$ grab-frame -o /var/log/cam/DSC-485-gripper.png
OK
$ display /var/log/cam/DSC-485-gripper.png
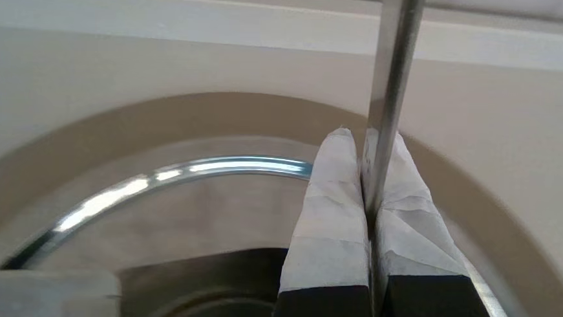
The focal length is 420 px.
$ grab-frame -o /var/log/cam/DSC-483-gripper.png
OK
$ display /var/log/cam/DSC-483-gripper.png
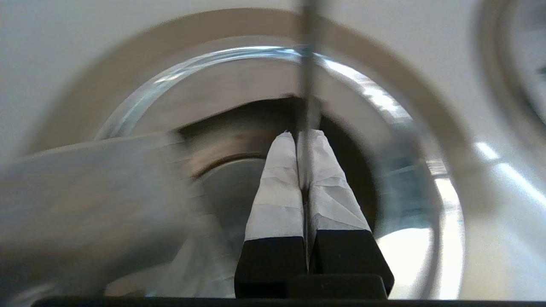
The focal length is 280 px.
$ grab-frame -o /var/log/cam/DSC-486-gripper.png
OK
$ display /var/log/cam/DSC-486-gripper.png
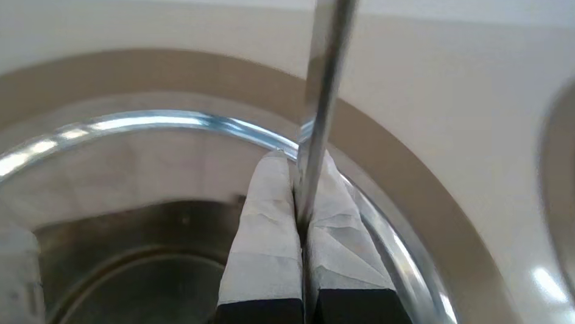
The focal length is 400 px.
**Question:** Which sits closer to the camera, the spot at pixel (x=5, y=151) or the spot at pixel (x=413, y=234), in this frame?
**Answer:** The spot at pixel (x=5, y=151) is nearer the lens.

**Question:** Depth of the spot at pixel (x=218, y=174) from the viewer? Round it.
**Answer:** Somewhere near 19 centimeters.

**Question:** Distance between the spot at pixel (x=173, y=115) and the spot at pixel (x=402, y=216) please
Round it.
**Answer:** Looks like 13 centimeters.

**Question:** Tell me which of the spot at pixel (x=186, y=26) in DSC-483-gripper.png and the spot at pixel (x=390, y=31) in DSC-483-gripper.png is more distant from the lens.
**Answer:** The spot at pixel (x=390, y=31) in DSC-483-gripper.png is the more distant one.

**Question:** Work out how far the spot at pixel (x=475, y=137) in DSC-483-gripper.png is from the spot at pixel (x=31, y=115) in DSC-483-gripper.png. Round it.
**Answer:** Best guess: 33 centimeters.

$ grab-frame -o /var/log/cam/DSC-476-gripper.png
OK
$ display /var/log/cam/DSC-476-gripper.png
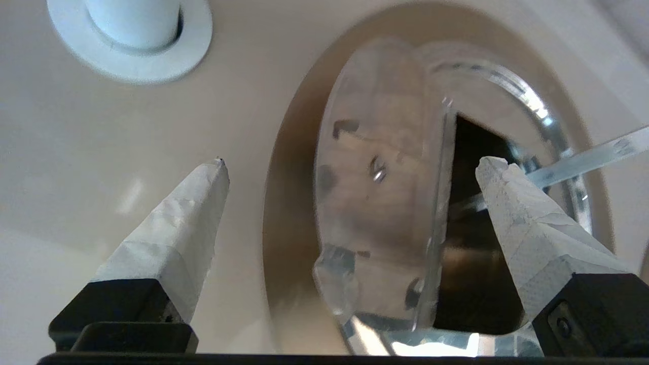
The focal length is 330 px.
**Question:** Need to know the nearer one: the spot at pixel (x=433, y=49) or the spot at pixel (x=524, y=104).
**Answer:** The spot at pixel (x=433, y=49), I think.

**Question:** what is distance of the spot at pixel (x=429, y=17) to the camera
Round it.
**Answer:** The spot at pixel (x=429, y=17) sits about 22 centimeters away.

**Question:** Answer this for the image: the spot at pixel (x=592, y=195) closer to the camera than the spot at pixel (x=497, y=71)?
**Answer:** no

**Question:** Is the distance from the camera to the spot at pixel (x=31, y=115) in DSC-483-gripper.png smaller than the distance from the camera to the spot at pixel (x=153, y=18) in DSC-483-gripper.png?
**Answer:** yes

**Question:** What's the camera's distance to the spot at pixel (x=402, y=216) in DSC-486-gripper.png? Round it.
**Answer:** Approximately 21 centimeters.

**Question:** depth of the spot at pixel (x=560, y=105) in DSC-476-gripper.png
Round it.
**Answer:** It's roughly 27 centimeters from the lens.

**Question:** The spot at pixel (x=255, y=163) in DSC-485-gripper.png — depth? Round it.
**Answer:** Somewhere near 21 centimeters.

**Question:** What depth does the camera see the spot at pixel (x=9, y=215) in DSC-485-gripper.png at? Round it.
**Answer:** About 18 centimeters.

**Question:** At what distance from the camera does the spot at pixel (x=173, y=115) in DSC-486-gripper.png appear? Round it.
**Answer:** The camera is 20 centimeters from the spot at pixel (x=173, y=115) in DSC-486-gripper.png.

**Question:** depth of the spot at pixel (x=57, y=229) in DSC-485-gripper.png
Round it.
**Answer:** Its depth is about 18 centimeters.

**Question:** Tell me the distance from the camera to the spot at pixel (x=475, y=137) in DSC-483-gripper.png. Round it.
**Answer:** The camera is 22 centimeters from the spot at pixel (x=475, y=137) in DSC-483-gripper.png.

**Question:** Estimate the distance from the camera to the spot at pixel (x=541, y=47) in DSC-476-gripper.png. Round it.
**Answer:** 28 centimeters.

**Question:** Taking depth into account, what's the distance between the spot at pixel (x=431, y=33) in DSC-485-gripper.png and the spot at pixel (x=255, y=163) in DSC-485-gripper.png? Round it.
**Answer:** 15 centimeters or so.

